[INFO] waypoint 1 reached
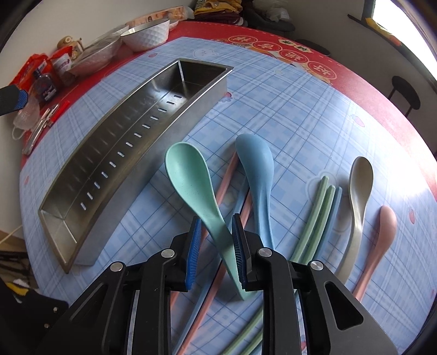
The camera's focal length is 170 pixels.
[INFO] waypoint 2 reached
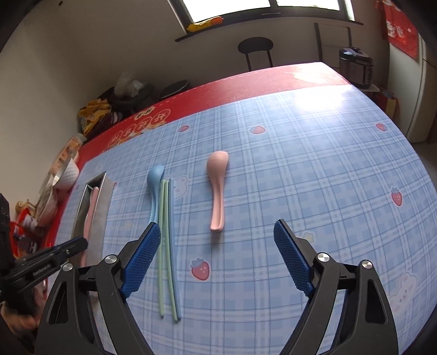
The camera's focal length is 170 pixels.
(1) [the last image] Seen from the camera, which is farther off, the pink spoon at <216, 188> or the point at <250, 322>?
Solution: The pink spoon at <216, 188>.
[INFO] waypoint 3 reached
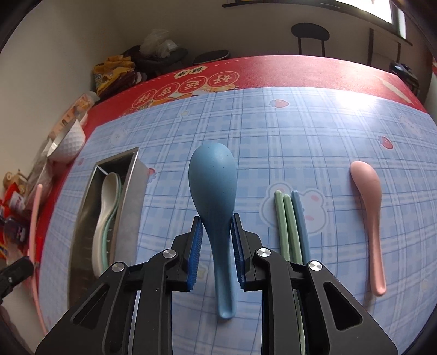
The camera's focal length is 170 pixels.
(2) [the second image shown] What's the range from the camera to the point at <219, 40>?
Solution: 867 millimeters.
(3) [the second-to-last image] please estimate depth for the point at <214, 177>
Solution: 250 millimeters.
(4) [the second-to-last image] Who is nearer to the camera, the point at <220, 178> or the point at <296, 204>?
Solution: The point at <296, 204>.
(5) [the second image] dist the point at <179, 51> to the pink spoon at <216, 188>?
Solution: 1198 millimeters.
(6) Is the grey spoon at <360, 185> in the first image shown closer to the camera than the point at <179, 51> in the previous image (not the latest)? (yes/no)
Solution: Yes.
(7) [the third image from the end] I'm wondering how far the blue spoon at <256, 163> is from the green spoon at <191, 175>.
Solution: 57 millimeters.
